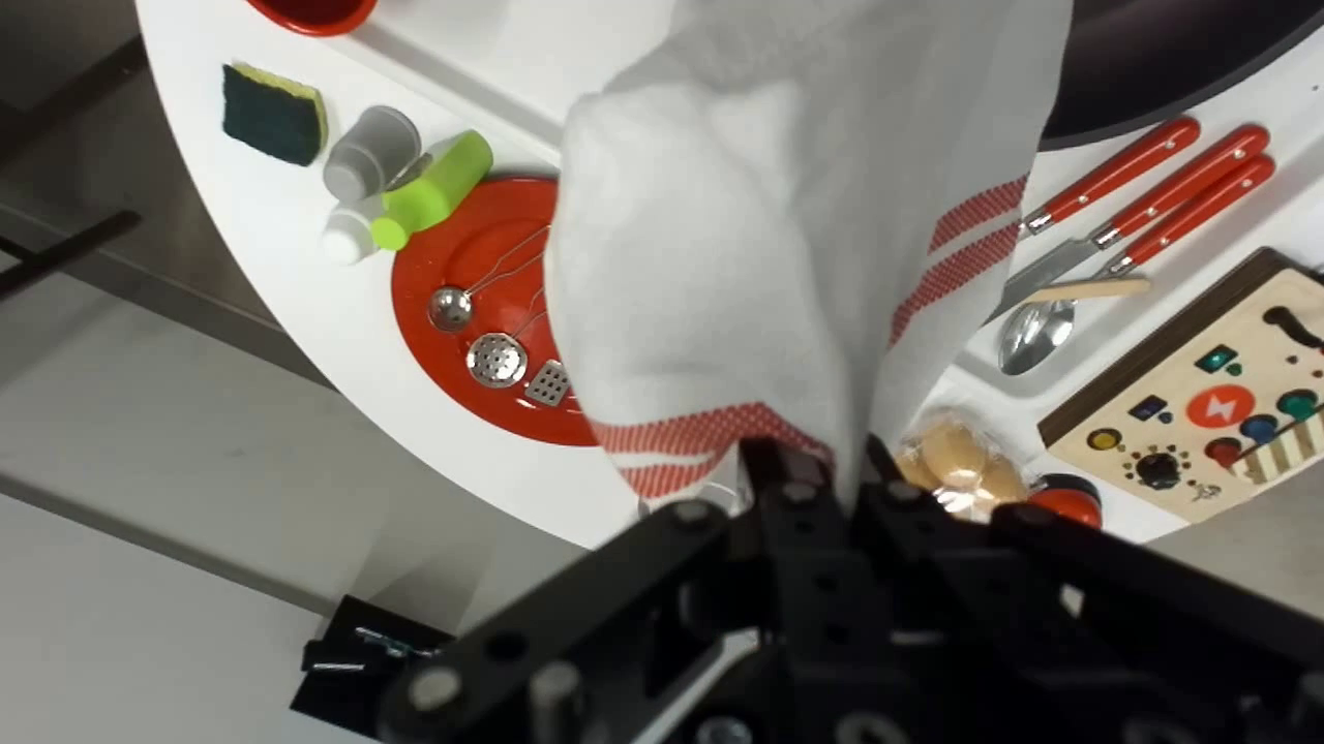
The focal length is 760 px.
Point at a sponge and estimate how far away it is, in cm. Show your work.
Pixel: (273, 122)
Opposite edges: (223, 98), (326, 134)
Size in pixels = √((326 − 223)² + (134 − 98)²) = 109 px
True size ≈ 7.0 cm
Distance from the camera = focal length × true size / size in pixels = 760 × 7.0 / 109 = 48.8 cm
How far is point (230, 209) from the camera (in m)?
0.587
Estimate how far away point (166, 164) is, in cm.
145.4
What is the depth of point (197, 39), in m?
0.496
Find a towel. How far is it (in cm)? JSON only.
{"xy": [798, 156], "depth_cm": 14.5}
